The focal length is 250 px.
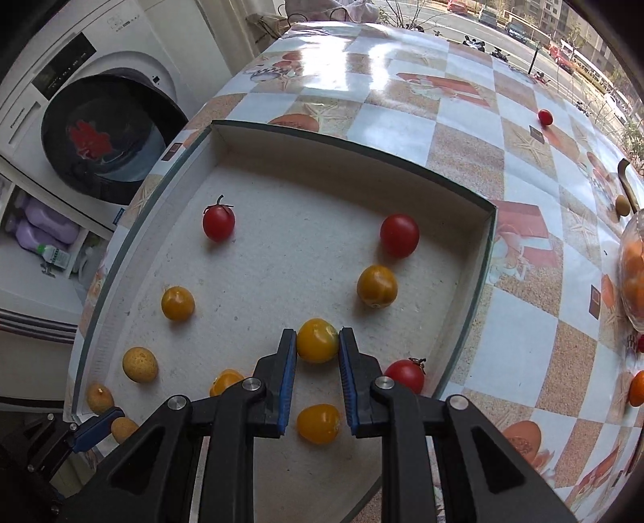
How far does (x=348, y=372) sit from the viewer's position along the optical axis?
9.1cm

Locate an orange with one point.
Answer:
[636, 388]

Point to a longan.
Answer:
(622, 204)

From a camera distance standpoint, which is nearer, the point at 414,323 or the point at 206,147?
the point at 414,323

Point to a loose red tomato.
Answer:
(545, 117)

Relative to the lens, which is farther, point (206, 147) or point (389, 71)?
point (389, 71)

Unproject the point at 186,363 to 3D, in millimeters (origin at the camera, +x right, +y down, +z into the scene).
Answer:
(-85, 58, 140)

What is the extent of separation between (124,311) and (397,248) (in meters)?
0.209

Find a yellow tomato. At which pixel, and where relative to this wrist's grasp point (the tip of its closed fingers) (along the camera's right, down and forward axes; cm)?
(317, 340), offset (0.0, -0.5, -1.4)

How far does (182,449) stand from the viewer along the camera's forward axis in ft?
0.171

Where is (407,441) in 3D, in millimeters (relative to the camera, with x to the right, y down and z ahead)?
(25, 45, 53)

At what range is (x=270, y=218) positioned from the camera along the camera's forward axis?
0.519 ft

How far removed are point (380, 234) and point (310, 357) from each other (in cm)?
7.6

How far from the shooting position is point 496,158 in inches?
5.82

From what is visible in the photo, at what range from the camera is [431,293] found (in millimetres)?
129

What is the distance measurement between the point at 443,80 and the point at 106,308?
0.391 metres

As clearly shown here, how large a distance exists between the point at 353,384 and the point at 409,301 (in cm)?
6.5

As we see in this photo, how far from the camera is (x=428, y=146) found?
160 millimetres

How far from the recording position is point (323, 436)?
0.337ft

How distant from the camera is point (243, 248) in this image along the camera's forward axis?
0.155 metres

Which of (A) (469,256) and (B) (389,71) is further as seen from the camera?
(B) (389,71)
